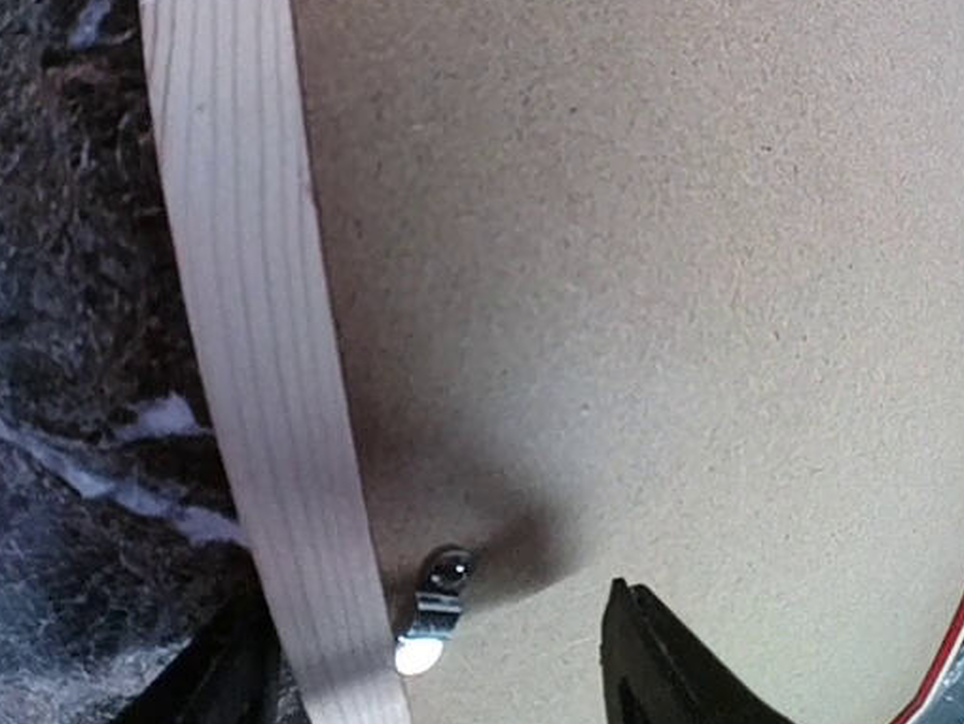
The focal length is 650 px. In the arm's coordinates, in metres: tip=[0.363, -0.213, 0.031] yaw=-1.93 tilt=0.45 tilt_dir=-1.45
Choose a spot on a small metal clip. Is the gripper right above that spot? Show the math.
Small metal clip: at (449, 565)
Spot straight below the gripper: (423, 596)
Gap right in the image: about 0.005 m
Gap up in the image: about 0.005 m
Image right, in the arm's axes = (cos(yaw), sin(yaw)) = (cos(-1.93), sin(-1.93)) = (-0.352, -0.936)
Image up, in the arm's axes = (-sin(yaw), cos(yaw)) = (0.936, -0.352)
Move = gap right * image right + gap up * image up = 0.005 * (-0.352, -0.936) + 0.005 * (0.936, -0.352) = (0.003, -0.006) m
New position = tip + move = (0.363, -0.213) + (0.003, -0.006) = (0.366, -0.219) m
Distance to move = sqrt(0.003^2 + (-0.006)^2) = 0.007 m
Lined up (within 0.02 m)? 0.007 < 0.02, so yes
